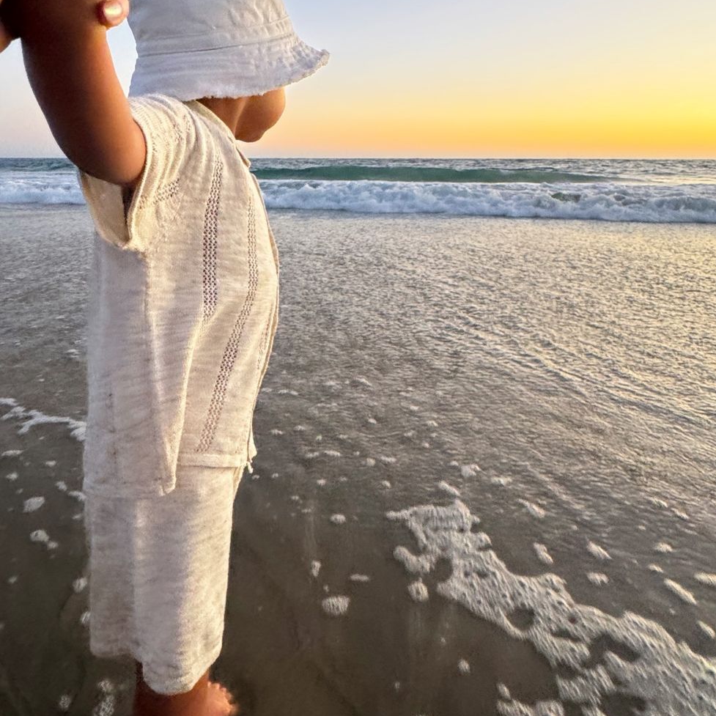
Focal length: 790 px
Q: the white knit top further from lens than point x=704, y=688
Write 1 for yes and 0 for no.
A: 0
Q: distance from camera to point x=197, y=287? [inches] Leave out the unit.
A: 27.1
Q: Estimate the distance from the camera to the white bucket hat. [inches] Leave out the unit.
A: 29.0
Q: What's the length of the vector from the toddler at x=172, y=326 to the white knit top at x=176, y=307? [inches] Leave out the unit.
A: 0.7
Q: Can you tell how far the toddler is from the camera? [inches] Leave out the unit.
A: 26.6
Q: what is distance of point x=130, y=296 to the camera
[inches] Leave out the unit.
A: 26.1
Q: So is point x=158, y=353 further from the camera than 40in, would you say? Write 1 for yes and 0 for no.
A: 0
